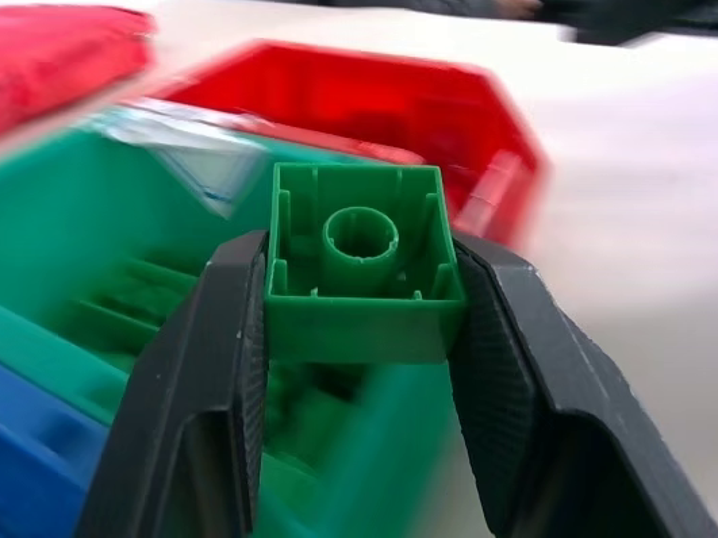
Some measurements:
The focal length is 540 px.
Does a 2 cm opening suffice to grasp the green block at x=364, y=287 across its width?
no

